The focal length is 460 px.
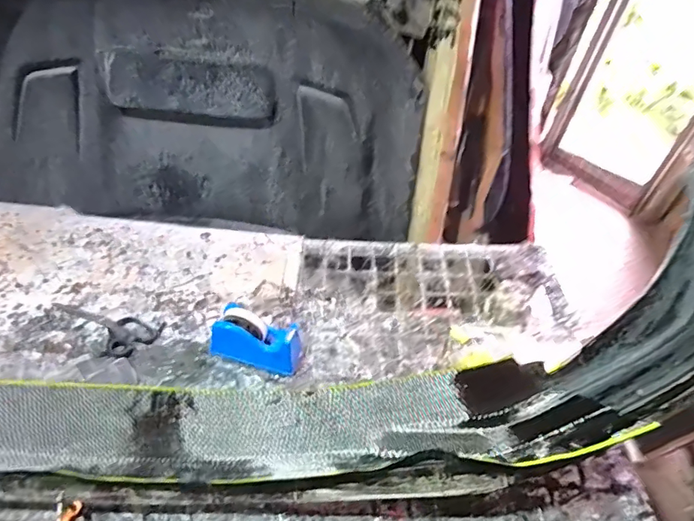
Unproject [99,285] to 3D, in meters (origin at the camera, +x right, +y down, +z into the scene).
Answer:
(-0.541, 0.053, 1.006)

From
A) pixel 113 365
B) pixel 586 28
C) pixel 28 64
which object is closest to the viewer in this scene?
pixel 113 365

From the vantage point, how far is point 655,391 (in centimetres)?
65.3

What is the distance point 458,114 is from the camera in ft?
4.90

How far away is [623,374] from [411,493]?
0.34m

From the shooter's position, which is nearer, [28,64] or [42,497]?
[42,497]

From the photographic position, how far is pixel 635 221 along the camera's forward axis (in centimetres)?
246.7

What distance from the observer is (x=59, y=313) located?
945mm

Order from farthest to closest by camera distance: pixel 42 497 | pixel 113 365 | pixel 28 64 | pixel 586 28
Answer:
pixel 586 28, pixel 28 64, pixel 113 365, pixel 42 497

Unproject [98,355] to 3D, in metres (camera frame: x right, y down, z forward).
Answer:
(-0.472, 0.180, 0.877)

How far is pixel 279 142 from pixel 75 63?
78.3cm

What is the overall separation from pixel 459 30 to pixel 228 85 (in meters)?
0.81

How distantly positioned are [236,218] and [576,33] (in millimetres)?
1947

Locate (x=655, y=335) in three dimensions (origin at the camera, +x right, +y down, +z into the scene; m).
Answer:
(0.460, 0.111, 0.697)

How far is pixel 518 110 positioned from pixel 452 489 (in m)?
1.50

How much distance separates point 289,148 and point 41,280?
3.259ft

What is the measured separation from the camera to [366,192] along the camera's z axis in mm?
1792

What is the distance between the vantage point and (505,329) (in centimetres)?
82.4

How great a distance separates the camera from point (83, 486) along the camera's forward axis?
663mm

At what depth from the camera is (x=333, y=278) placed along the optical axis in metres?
1.04

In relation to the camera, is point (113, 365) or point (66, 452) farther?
point (113, 365)

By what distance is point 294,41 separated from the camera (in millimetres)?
1526

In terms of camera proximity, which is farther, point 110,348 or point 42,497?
point 110,348
